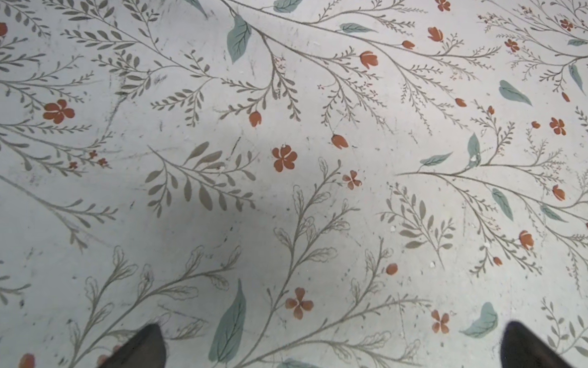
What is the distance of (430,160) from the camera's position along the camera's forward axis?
23.1 cm

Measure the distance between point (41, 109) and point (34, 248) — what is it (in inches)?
2.84

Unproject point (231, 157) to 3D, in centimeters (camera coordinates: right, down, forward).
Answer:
(-3.7, -1.6, 21.0)

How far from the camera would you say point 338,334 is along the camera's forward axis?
0.616 ft

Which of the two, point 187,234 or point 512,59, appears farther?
point 512,59

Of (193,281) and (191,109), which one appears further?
(191,109)

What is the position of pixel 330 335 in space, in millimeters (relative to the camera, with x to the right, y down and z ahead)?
(20, 74, 187)

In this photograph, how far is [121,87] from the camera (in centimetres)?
21.4

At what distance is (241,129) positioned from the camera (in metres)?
0.22

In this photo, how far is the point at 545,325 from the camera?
0.673 feet

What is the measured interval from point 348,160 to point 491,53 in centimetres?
17.7

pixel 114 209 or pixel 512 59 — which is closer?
pixel 114 209

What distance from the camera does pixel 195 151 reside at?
0.682ft

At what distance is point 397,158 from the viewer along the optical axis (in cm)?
22.8

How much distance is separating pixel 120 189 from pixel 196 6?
13.2 cm

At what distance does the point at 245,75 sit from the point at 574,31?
340 millimetres

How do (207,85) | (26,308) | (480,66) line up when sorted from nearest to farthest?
(26,308)
(207,85)
(480,66)

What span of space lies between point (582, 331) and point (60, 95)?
0.34 metres

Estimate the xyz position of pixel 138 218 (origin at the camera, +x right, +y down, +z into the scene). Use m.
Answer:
(-0.080, 0.016, 0.192)

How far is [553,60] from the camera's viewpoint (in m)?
0.29

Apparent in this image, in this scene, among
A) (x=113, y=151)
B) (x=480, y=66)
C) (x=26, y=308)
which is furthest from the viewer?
(x=480, y=66)

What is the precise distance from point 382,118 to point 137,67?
0.538 feet

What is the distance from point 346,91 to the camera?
0.24 metres
